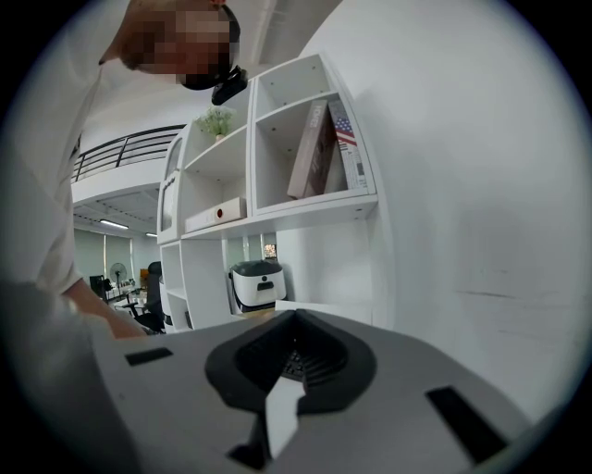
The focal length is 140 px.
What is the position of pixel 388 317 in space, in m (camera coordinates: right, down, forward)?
(0.180, 0.156, 0.226)

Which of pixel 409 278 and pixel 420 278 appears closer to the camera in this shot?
pixel 420 278

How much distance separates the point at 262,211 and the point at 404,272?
1.568 ft

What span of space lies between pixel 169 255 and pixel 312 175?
842 millimetres

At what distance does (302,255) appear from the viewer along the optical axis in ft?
3.977

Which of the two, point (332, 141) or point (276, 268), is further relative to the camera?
point (276, 268)

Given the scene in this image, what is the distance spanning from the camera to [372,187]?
0.240 metres

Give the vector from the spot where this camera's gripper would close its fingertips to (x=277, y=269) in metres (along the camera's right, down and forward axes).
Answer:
(-0.196, 0.281, 1.336)

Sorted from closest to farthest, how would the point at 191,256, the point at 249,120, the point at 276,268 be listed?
the point at 249,120, the point at 191,256, the point at 276,268

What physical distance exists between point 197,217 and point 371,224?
0.559 metres

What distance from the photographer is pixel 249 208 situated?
34.6 cm

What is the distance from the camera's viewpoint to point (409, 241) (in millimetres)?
372

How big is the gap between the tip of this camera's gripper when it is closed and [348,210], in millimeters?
261

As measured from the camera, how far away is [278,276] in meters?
1.427

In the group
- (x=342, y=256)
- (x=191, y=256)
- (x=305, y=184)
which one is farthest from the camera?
(x=342, y=256)

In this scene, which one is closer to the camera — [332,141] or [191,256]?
[332,141]

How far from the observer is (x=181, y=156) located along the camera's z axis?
1.614 feet

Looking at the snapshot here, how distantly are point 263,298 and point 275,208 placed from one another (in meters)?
1.205

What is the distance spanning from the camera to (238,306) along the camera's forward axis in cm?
128.3

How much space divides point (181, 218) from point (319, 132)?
23.96 inches

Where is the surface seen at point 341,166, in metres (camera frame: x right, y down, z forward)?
(0.163, -0.263, 0.463)

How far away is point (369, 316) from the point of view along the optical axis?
435 millimetres

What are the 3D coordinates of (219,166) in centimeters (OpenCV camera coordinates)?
(-34.9, -32.5, 54.1)

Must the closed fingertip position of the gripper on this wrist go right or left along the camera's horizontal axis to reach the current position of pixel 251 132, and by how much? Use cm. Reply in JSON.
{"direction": "left", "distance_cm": 13.3}

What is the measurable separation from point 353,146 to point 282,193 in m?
0.289

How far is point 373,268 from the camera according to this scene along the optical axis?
39.9 centimetres

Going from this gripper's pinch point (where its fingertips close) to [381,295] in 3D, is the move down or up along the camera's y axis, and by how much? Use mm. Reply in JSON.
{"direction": "down", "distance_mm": 84}
